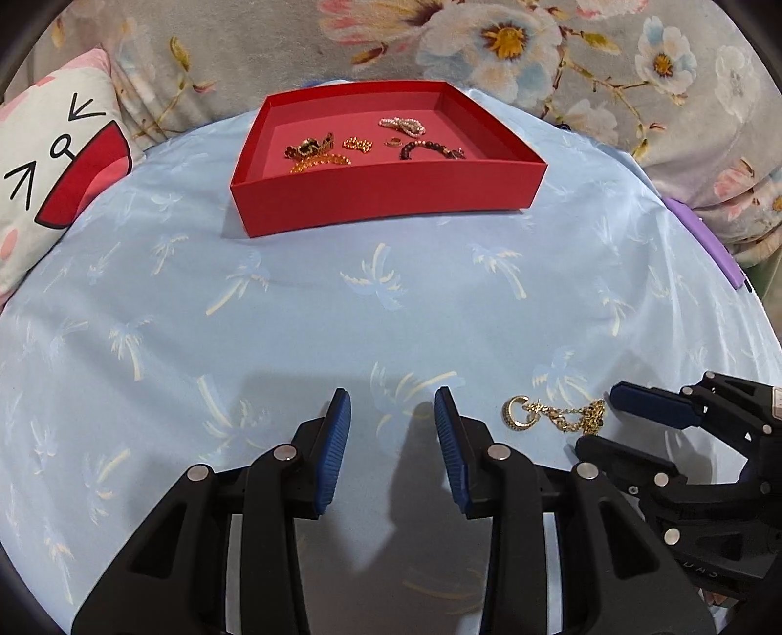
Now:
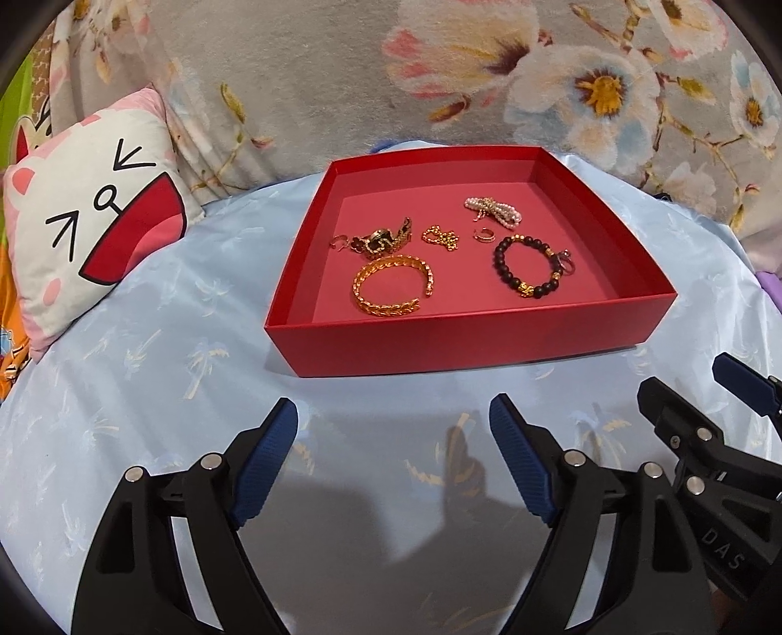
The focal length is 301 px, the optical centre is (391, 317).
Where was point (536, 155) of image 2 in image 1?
[441, 88]
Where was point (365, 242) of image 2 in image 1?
[297, 148]
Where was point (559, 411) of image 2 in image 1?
[458, 243]
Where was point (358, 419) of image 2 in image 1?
[301, 254]
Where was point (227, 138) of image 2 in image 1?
[170, 86]
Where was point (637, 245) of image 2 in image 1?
[517, 140]
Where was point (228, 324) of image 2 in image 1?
[185, 220]
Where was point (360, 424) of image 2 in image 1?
[303, 257]
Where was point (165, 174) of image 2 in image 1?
[113, 121]
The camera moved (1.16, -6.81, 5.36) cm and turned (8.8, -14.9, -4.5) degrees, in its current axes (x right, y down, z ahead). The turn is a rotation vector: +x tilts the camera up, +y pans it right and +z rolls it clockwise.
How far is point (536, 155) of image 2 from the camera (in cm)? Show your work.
Same point in image 1: (441, 88)
Lens distortion: too large to triangulate
Depth: about 28.0 cm
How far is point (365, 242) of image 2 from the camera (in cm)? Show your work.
Same point in image 1: (297, 148)
Lens distortion: too large to triangulate
Depth: about 23.6 cm
